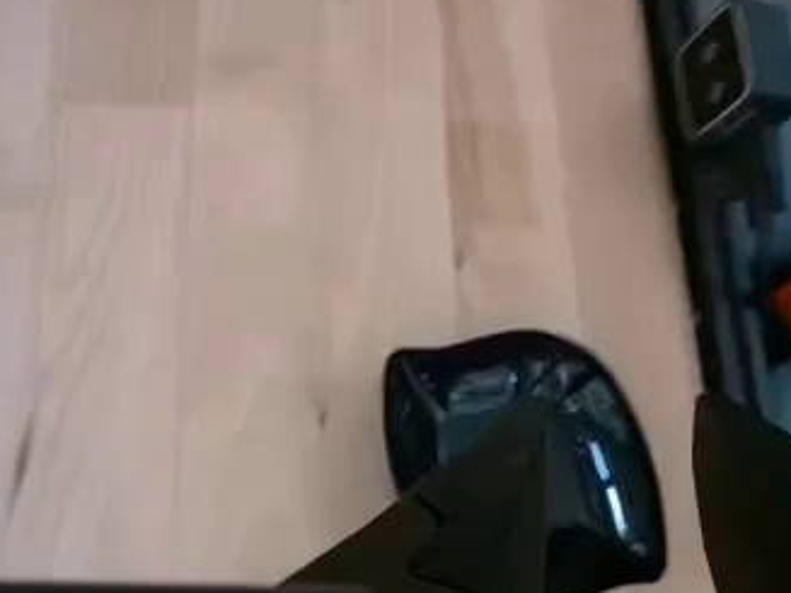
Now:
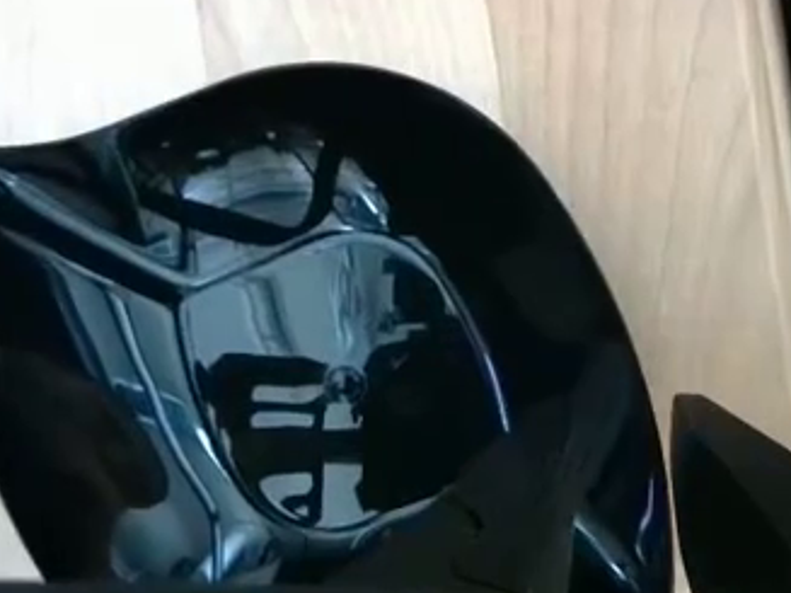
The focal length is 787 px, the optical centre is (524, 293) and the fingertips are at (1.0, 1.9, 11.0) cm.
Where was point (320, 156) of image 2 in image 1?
[552, 362]
